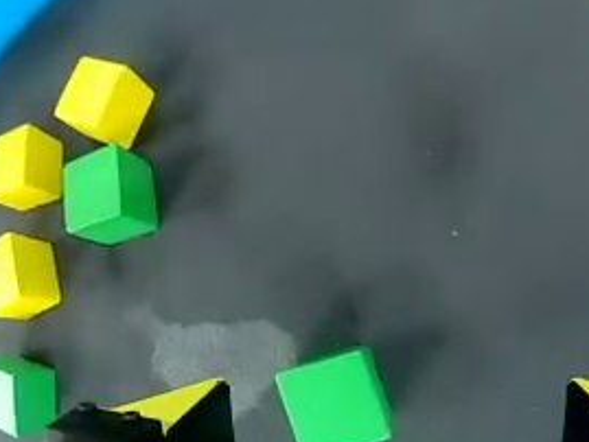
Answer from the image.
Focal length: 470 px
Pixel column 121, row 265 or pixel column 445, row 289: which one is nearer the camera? pixel column 445, row 289
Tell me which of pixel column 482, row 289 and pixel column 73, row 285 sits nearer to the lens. pixel column 482, row 289
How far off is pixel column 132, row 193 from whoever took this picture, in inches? 7.0
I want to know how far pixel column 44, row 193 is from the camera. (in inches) 7.9
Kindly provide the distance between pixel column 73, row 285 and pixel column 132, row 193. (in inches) 2.4
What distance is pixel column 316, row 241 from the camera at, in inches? 6.8
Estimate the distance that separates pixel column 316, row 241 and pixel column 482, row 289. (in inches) 2.5
